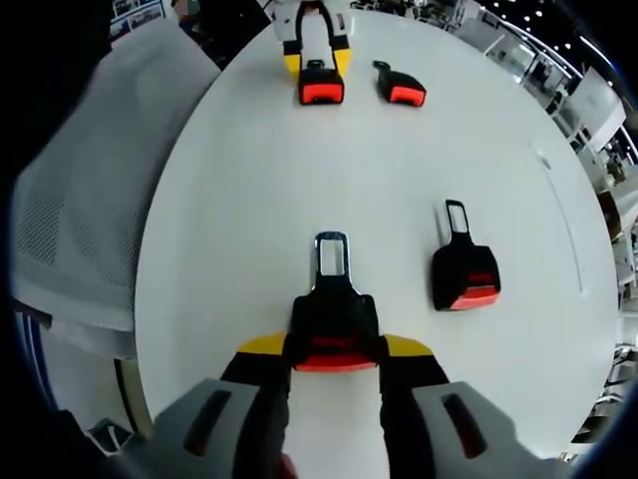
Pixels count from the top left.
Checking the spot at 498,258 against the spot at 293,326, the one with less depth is the spot at 293,326.
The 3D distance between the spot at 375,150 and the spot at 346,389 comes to 7.9 inches.
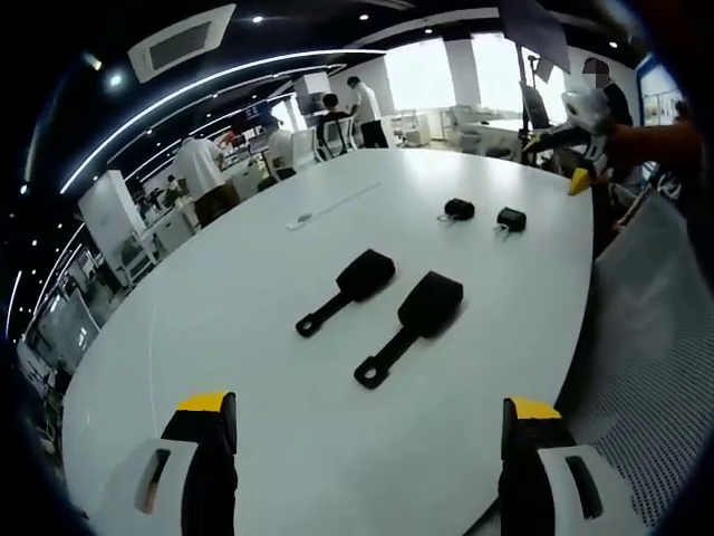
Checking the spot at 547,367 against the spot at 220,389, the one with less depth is the spot at 547,367.
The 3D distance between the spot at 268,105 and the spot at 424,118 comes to 130.4 inches.
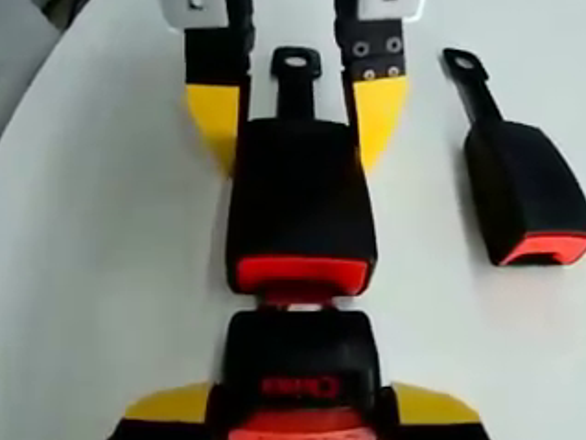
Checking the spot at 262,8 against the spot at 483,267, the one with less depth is the spot at 483,267.
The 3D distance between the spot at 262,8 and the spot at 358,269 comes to 8.5 inches.
